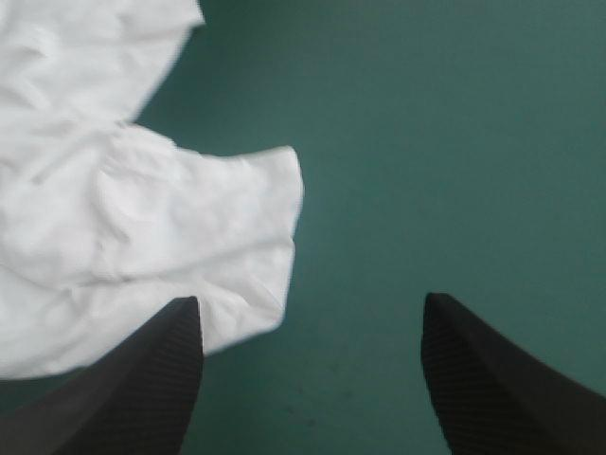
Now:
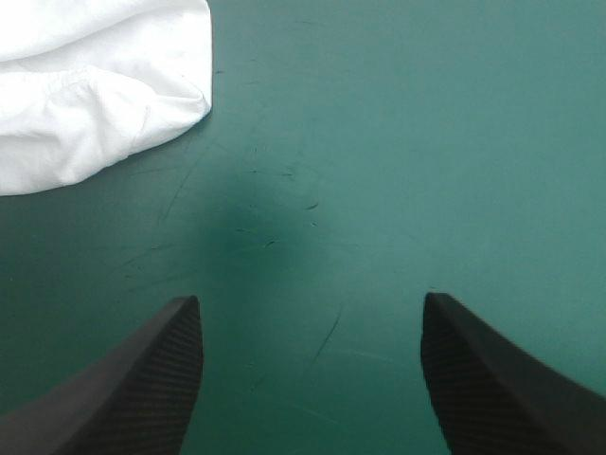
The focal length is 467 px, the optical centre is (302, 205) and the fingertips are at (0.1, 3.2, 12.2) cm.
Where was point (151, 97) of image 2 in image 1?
[245, 308]
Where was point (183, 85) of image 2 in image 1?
[268, 300]
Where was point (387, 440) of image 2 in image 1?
out of view
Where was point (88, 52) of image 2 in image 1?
[206, 271]
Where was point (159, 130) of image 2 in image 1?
[247, 333]
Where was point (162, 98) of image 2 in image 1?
[252, 308]
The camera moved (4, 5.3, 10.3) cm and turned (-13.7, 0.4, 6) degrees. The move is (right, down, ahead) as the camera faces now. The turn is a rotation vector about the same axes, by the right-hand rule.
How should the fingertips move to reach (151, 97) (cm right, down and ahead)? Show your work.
Same point in image 1: (245, 308)
Lens distortion: small
With the camera's turn undone = (245, 308) rotated by (13.7, -0.4, -6) degrees = (248, 200)
Disparity in y = 200 - 97 = 103 px
Pixels from centre = 200 - 205 = -5 px
Depth = (focal length * move down - pixels from centre * move ahead) / disparity = (467 * 5.3 - (-5) * 10.3) / 103 = (2475.1 - (-51.5)) / 103 = 2526.6 / 103 = 24.5 cm
Right of the camera = (x - centre x) * depth / focal length = (151 - 302) * 24.5 / 467 = -7.9 cm
Down from the camera = (y - centre y) * depth / focal length = (97 - 205) * 24.5 / 467 = -5.7 cm
Offset = (right, down, depth) - fingertips = (-7.9, -5.7, 24.5) - (0.1, 3.2, 12.2) = (-8.0, -8.9, 12.3) cm
Would the fingertips close on that exact spot? no
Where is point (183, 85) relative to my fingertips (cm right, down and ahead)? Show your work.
Same point in image 1: (268, 300)
Lens distortion: small
With the camera's turn undone = (268, 300) rotated by (13.7, -0.4, -6) degrees = (270, 190)
Disparity in y = 190 - 85 = 105 px
Pixels from centre = 190 - 205 = -15 px
Depth = (focal length * move down - pixels from centre * move ahead) / disparity = (467 * 5.3 - (-15) * 10.3) / 105 = (2475.1 - (-154.5)) / 105 = 2629.6 / 105 = 25.0 cm
Right of the camera = (x - centre x) * depth / focal length = (183 - 302) * 25.0 / 467 = -6.4 cm
Down from the camera = (y - centre y) * depth / focal length = (85 - 205) * 25.0 / 467 = -6.4 cm
Offset = (right, down, depth) - fingertips = (-6.4, -6.4, 25.0) - (0.1, 3.2, 12.2) = (-6.5, -9.6, 12.8) cm
Would the fingertips close on that exact spot? no
